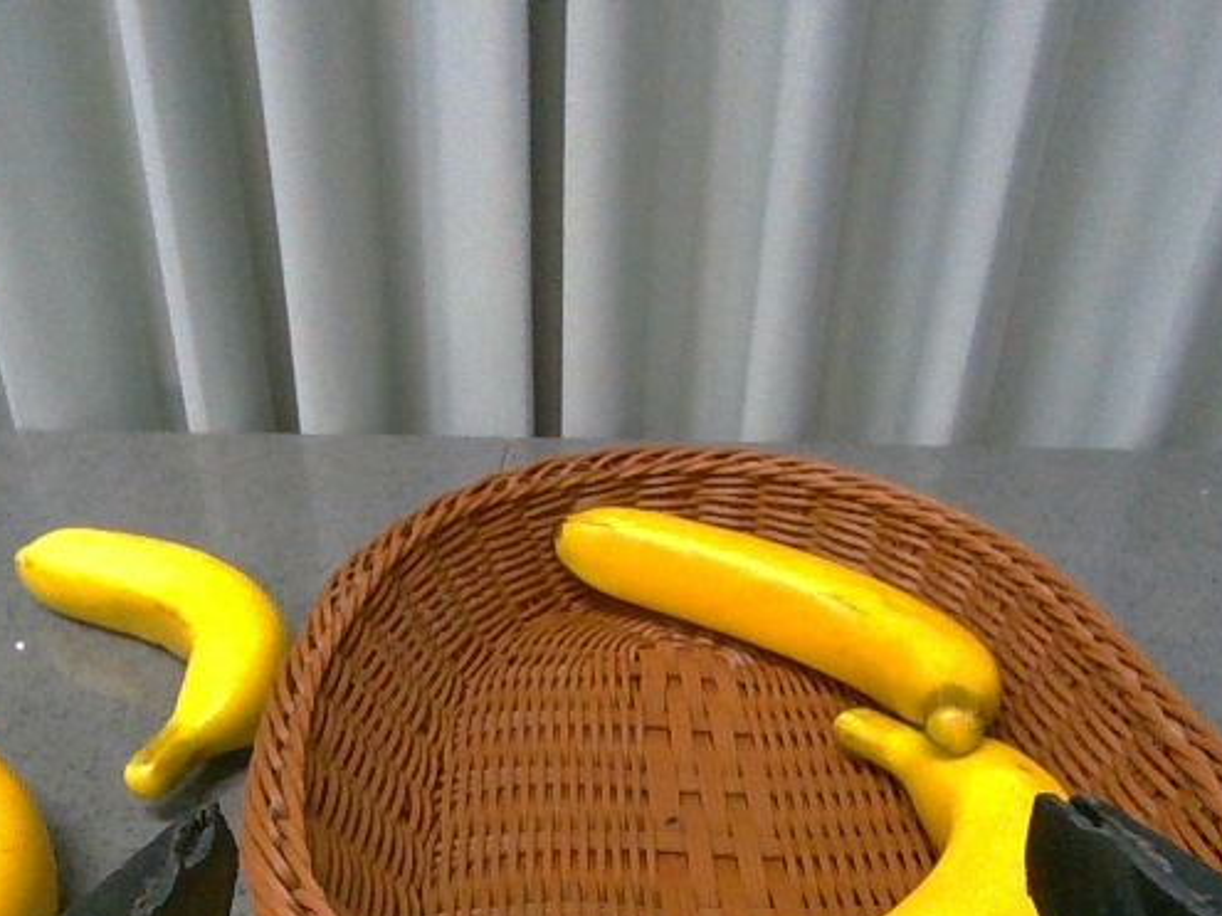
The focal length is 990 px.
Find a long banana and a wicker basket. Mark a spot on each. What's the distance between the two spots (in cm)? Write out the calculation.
Long banana: at (825, 616), depth ≈ 35.6 cm
Wicker basket: at (556, 820), depth ≈ 31.8 cm
Gap across the image ≈ 11.9 cm
Depth gap = 35.6 - 31.8 = 3.8 cm
Distance = √(gap across the image² + depth gap²) = √(11.9² + 3.8²) = 12.5 cm
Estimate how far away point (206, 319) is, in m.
0.640
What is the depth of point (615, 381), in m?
0.645
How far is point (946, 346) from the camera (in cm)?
61.8
